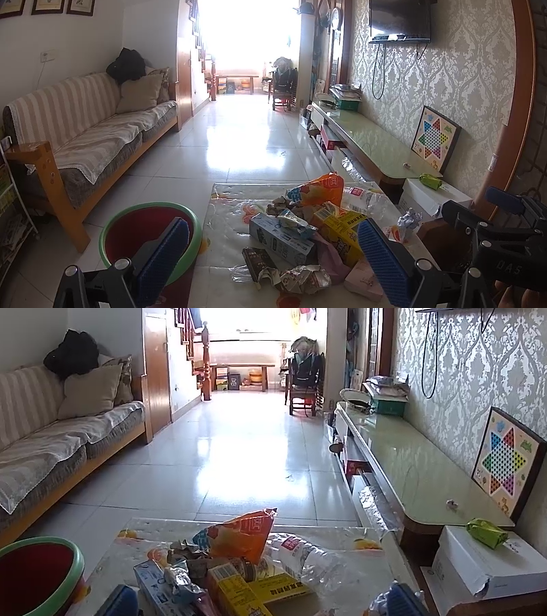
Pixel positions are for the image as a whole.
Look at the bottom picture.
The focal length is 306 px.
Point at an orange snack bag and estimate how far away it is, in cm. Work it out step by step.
Pixel: (244, 534)
Edge pixels: (232, 520), (246, 558)
Size in pixels = sqrt((246 - 232)^2 + (558 - 520)^2) = 40 px
Physical size: about 6.1 cm
Depth = focal length * physical size / size in pixels = 306 * 6.1 / 40 = 46.7 cm
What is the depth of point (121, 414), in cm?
190.2
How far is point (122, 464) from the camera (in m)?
2.056
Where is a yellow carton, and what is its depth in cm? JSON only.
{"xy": [248, 611], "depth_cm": 34.9}
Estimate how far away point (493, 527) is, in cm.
62.4
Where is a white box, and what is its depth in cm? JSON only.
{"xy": [492, 561], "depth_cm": 54.0}
